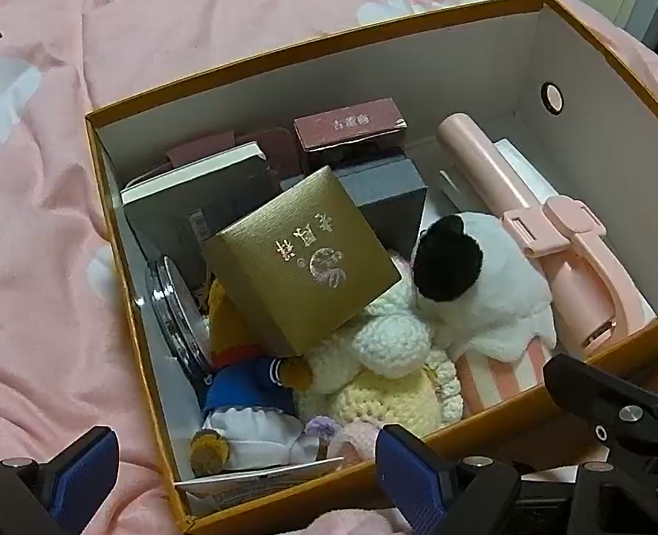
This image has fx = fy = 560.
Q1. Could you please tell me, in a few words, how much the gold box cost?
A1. I can't tell from the photo.

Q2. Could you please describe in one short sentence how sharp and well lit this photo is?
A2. The photo is a little soft and grainy, with fairly dim lighting, but the main objects are clear.

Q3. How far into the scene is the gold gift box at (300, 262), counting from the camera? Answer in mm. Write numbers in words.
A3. Two hundred twenty-four millimetres

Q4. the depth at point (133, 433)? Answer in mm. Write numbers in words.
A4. Two hundred sixty-one millimetres

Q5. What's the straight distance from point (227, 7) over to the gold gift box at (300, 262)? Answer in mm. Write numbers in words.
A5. Three hundred thirty-nine millimetres

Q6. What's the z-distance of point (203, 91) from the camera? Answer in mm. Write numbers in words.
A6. Two hundred ninety-four millimetres

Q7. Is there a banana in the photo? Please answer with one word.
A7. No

